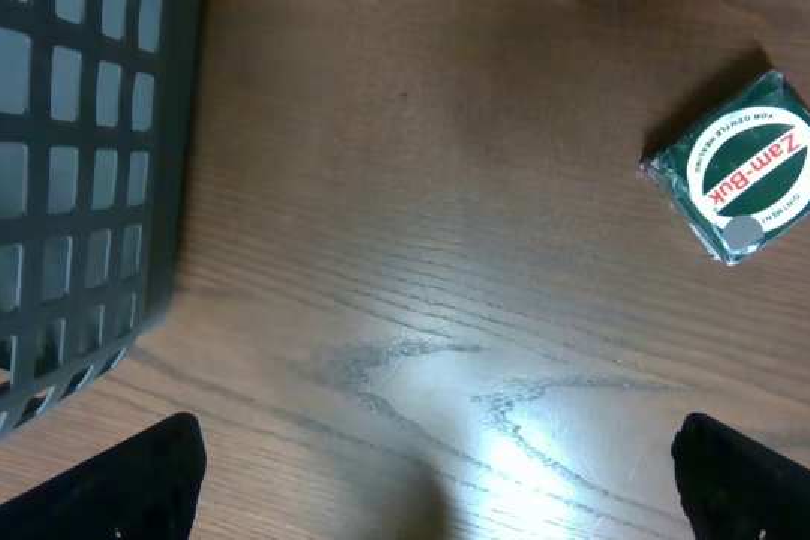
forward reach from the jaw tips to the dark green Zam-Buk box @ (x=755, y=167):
14 centimetres
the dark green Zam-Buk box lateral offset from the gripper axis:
Right 14 centimetres
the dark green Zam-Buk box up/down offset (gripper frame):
Up 2 centimetres
